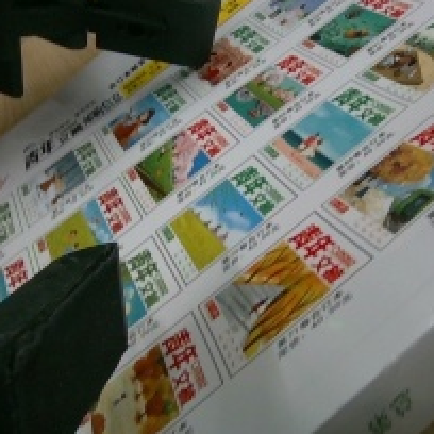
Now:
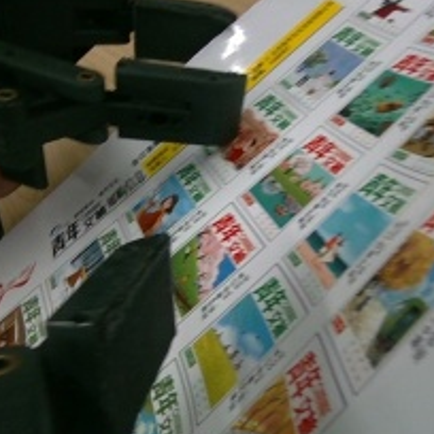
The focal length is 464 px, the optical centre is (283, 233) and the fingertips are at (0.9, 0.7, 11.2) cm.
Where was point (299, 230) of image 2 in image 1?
[274, 129]
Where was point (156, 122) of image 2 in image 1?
[133, 33]
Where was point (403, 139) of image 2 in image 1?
[371, 62]
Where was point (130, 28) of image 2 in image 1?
out of view
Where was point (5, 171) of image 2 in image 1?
out of view
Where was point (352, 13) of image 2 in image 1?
out of view
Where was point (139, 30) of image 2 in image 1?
out of view
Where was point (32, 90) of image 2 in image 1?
out of view
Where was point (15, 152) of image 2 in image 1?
out of view
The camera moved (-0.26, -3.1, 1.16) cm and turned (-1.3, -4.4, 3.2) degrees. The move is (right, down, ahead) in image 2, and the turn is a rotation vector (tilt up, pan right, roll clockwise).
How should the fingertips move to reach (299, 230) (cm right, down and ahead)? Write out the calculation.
Match in image 1: (274, 129)
Lens distortion: small
Without the rotation = (274, 129) rotated by (1.3, 4.4, -3.2) degrees = (304, 117)
Parallax in y = 117 - 230 = -113 px
Pixels from centre = 117 - 233 = -116 px
Depth = (focal length * move down - pixels from centre * move ahead) / parallax = (464 * (-3.1) - (-116) * 1.16) / (-113) = (-1438.4 - (-134.56)) / (-113) = -1303.84 / (-113) = 11.5 cm
Right of the camera = (x - centre x) * depth / focal length = (299 - 283) * 11.5 / 464 = 0.4 cm
Down from the camera = (y - centre y) * depth / focal length = (230 - 233) * 11.5 / 464 = -0.1 cm
Offset = (right, down, depth) - fingertips = (0.4, -0.1, 11.5) - (0.9, 0.7, 11.2) = (-0.5, -0.8, 0.3) cm
Between the fingers? yes
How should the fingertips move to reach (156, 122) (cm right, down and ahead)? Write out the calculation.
Match in image 1: (133, 33)
Lens distortion: small
Without the rotation = (133, 33) rotated by (1.3, 4.4, -3.2) degrees = (159, 33)
Parallax in y = 33 - 122 = -89 px
Pixels from centre = 33 - 233 = -200 px
Depth = (focal length * move down - pixels from centre * move ahead) / parallax = (464 * (-3.1) - (-200) * 1.16) / (-89) = (-1438.4 - (-232)) / (-89) = -1206.4 / (-89) = 13.6 cm
Right of the camera = (x - centre x) * depth / focal length = (156 - 283) * 13.6 / 464 = -3.7 cm
Down from the camera = (y - centre y) * depth / focal length = (122 - 233) * 13.6 / 464 = -3.3 cm
Offset = (right, down, depth) - fingertips = (-3.7, -3.3, 13.6) - (0.9, 0.7, 11.2) = (-4.6, -4.0, 2.4) cm
Between the fingers? no
